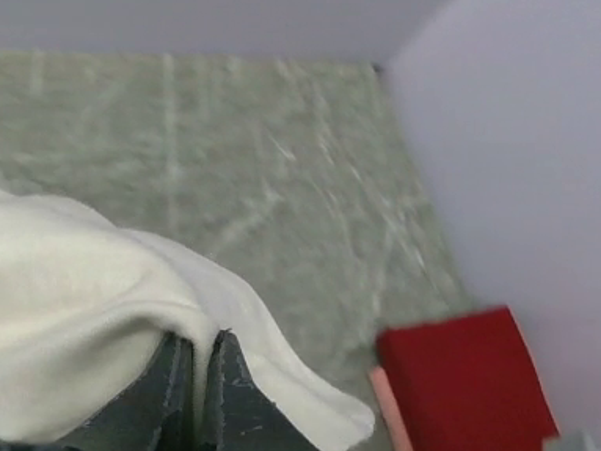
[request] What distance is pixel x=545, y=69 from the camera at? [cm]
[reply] Its depth is about 75.4 cm.
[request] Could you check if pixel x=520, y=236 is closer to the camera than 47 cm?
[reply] No
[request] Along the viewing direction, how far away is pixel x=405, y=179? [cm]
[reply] I'd say 85.7 cm.
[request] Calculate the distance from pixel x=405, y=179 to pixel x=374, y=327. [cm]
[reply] Straight line: 23.2 cm.
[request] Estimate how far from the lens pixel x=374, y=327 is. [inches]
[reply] Pixel x=374, y=327 sits about 28.4 in away.
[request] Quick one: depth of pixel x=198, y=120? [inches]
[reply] It's 27.9 in away.
